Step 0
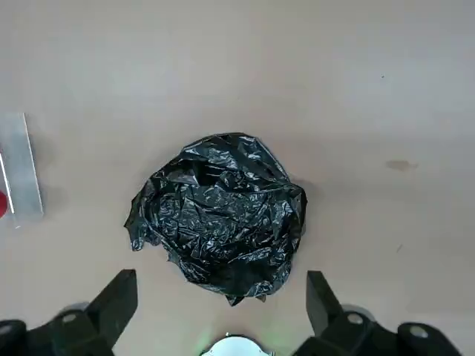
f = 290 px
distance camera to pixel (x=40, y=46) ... 57.2cm
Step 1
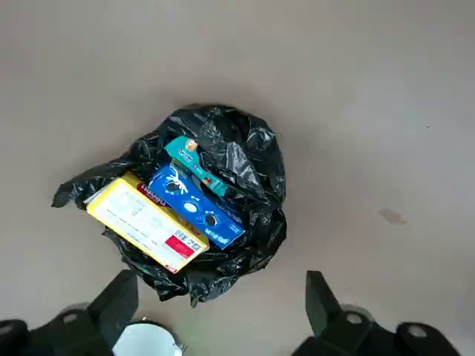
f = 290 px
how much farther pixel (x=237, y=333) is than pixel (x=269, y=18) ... 27.3cm
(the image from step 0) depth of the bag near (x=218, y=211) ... 64.2cm
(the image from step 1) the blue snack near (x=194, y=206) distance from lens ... 47.3cm
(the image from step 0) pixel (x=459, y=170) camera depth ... 63.2cm
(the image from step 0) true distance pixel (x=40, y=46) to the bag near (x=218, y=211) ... 49.2cm
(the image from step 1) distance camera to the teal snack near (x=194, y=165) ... 45.2cm
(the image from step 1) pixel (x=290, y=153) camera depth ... 51.6cm
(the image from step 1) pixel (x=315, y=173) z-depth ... 53.9cm
